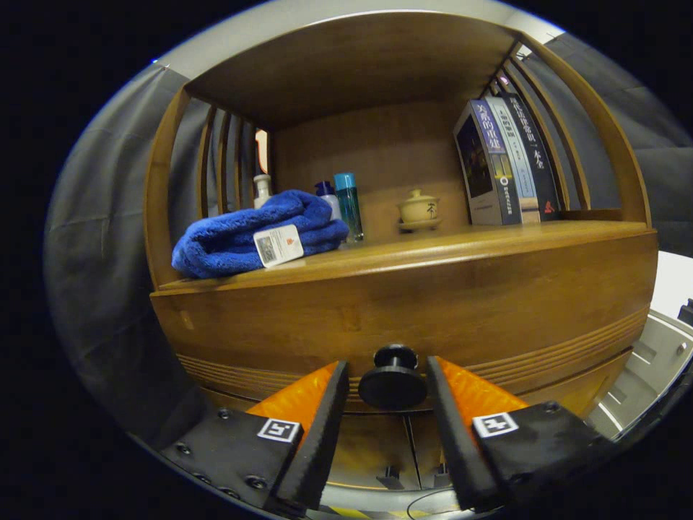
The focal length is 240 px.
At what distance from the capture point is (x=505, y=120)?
25.1cm

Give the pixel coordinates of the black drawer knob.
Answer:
[393,379]

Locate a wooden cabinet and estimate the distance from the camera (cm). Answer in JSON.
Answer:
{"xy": [422, 296], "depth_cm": 15.7}

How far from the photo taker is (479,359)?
0.498 ft

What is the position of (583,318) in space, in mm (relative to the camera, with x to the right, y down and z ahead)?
(205, 58, 122)

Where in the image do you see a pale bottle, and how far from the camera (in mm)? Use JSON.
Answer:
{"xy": [262, 189], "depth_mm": 466}

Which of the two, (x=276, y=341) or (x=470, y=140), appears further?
(x=470, y=140)

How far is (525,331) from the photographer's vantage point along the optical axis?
0.458 ft

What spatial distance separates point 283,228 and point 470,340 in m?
0.21

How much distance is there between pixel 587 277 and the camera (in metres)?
0.12

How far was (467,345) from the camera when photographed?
0.15m

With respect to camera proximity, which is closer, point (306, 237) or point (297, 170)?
point (306, 237)

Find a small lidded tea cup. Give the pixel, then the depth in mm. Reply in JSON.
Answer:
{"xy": [419, 209], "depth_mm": 409}

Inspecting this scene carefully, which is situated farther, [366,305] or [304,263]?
[304,263]

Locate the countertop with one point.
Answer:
(422,249)

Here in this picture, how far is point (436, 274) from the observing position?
0.15 m

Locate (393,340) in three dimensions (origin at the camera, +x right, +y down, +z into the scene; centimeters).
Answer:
(3.4, 7.0, 16.6)

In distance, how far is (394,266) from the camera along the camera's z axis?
160 mm

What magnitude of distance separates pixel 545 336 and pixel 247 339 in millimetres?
268

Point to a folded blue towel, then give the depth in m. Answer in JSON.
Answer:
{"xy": [249, 238], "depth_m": 0.219}

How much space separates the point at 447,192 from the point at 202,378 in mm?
601

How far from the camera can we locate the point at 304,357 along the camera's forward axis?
188 millimetres

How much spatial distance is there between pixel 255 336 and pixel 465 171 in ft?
1.62
